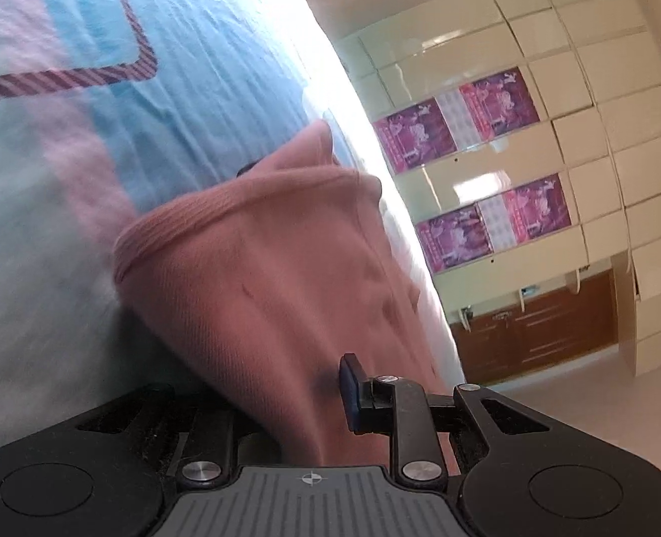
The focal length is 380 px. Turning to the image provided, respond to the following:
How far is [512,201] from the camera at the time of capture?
2290 millimetres

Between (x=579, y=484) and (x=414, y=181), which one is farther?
(x=414, y=181)

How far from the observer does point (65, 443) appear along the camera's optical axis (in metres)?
0.06

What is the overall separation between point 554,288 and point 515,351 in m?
0.72

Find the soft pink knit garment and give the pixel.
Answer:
[262,287]

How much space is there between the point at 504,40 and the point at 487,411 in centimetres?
253.7

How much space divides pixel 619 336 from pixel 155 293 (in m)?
3.71

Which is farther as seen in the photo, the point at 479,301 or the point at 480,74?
the point at 479,301

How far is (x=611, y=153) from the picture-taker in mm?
1849

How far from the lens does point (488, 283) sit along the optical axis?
101.96 inches

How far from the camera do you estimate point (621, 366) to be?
2.62 m

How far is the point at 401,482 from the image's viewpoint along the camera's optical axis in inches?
2.37

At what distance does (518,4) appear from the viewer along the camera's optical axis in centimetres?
171.2

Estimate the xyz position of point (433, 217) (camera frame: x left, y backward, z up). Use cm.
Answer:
(-70.7, -251.3, 35.3)

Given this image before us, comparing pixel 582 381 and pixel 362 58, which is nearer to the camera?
pixel 362 58

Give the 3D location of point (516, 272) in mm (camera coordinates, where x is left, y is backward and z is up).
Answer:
(-1339, -2484, -21)

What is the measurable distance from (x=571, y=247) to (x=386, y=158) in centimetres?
144.3

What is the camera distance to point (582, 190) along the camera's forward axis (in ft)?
6.68
